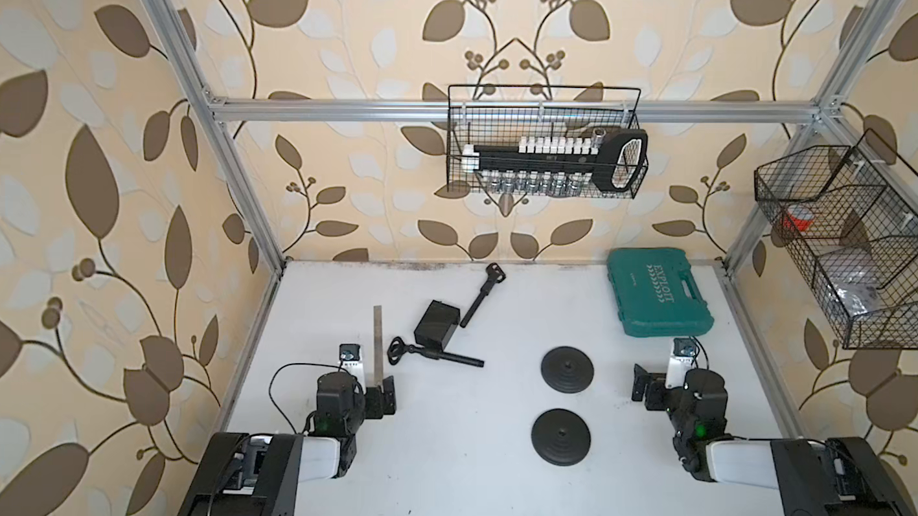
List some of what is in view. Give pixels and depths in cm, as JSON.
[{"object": "socket set rack", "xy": [615, 161], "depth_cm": 85.6}, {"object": "green tool case", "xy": [654, 292], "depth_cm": 110.1}, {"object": "red item in basket", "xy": [797, 217], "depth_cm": 89.5}, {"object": "plastic bag in basket", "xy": [854, 285], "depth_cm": 75.3}]
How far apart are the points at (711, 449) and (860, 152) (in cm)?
59.0
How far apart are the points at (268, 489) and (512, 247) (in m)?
0.89
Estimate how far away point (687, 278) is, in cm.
116.1
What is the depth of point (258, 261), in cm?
120.0
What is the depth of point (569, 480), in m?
0.88
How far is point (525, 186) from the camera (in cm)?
90.4
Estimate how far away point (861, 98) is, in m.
0.90
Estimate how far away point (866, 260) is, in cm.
80.0
